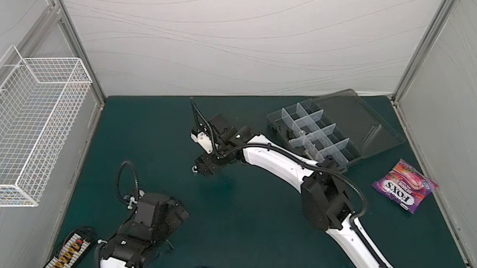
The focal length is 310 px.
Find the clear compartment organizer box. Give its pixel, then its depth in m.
(342, 128), 1.099 m
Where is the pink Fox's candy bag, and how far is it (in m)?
(406, 186), 0.966 m
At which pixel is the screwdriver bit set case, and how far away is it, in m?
(77, 241), 0.865 m
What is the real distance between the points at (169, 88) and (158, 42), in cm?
21.7
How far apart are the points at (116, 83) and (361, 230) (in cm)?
100.9
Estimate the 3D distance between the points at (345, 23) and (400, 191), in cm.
56.0
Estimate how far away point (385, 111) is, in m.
1.22
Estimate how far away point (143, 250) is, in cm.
58.9
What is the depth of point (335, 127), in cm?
110.5
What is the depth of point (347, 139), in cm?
104.9
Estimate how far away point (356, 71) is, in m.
1.19
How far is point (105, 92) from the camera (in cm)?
125.9
